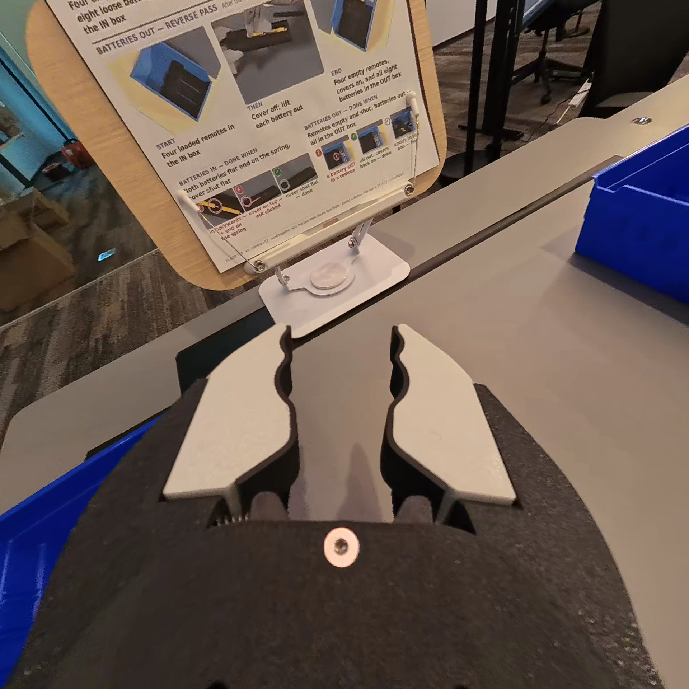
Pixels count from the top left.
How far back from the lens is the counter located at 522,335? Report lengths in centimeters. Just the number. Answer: 34.4
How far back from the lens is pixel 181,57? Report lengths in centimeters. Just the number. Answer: 23.7
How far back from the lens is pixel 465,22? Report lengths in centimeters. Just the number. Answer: 403.5
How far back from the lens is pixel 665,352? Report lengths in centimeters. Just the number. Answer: 29.5
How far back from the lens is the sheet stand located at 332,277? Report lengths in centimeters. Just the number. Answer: 46.9
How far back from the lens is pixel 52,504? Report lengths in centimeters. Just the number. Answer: 25.6
